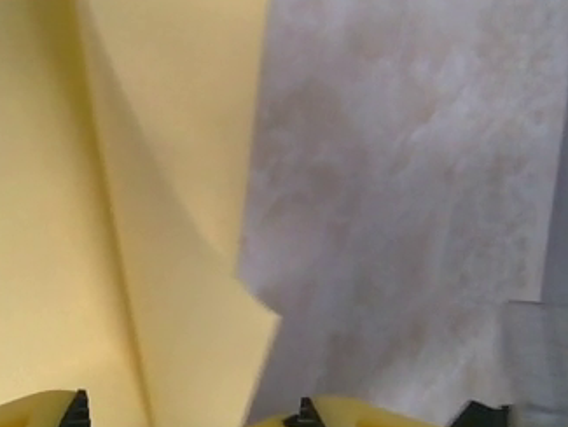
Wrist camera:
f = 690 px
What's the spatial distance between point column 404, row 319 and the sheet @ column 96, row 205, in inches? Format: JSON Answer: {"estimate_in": 8.7}
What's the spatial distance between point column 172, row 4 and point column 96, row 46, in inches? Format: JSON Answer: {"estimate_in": 1.1}
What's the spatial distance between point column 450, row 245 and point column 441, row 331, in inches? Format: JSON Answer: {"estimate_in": 1.9}
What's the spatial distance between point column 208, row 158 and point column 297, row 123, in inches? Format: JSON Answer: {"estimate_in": 1.9}
